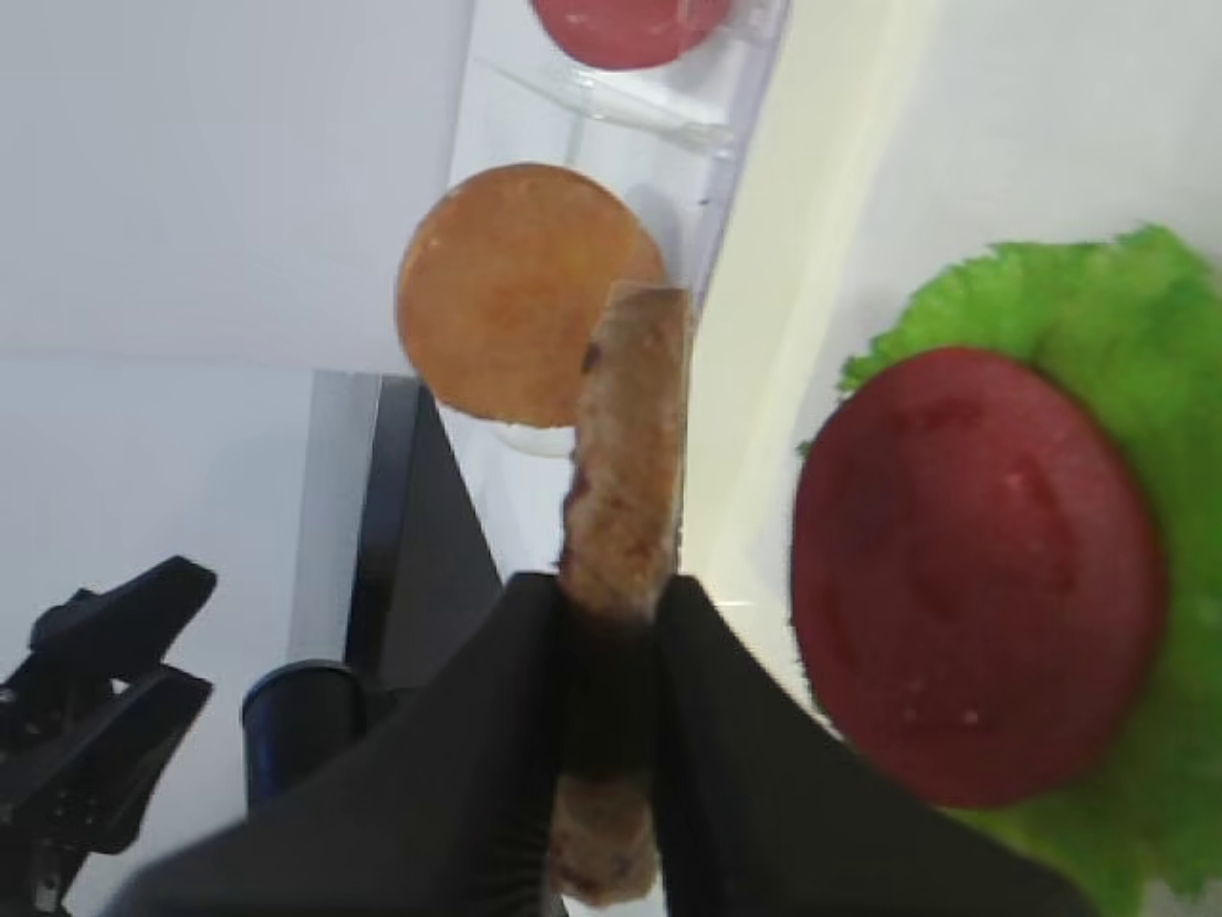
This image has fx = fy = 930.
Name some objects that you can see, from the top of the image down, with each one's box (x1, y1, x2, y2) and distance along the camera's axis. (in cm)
clear plastic container: [451, 0, 789, 457], 35.3 cm
orange round disc: [397, 164, 666, 426], 32.1 cm
green lettuce leaf: [840, 225, 1222, 917], 14.5 cm
red round object: [790, 348, 1167, 808], 16.1 cm
black cylindrical object: [241, 661, 367, 810], 44.8 cm

